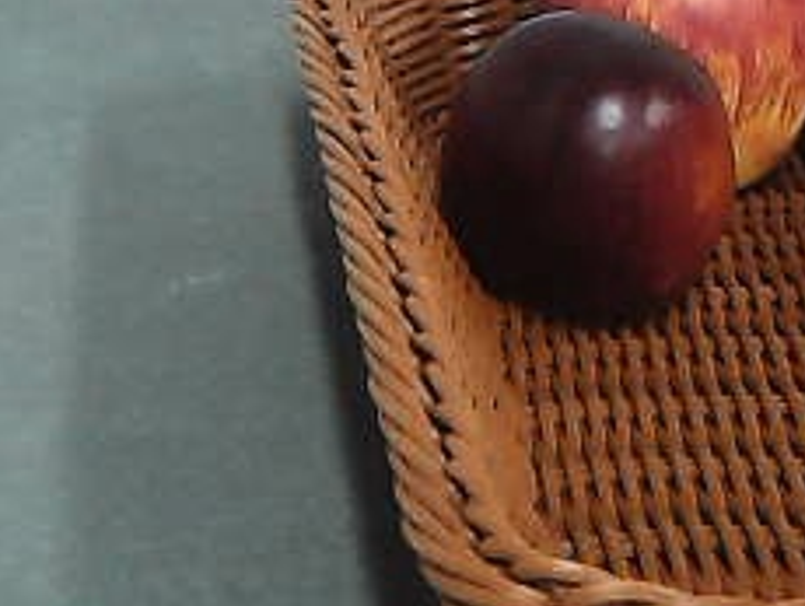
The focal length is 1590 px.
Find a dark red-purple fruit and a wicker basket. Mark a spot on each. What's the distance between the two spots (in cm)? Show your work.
Dark red-purple fruit: at (586, 152), depth ≈ 32.9 cm
Wicker basket: at (803, 548), depth ≈ 29.5 cm
Gap in the image plane ≈ 8.3 cm
Depth gap = 32.9 − 29.5 = 3.4 cm
Straight-line distance = √(gap in the image plane² + depth gap²) = √(8.3² + 3.4²) = 9.0 cm
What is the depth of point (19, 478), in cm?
33.8
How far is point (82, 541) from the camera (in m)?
0.320
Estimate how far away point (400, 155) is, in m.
0.343
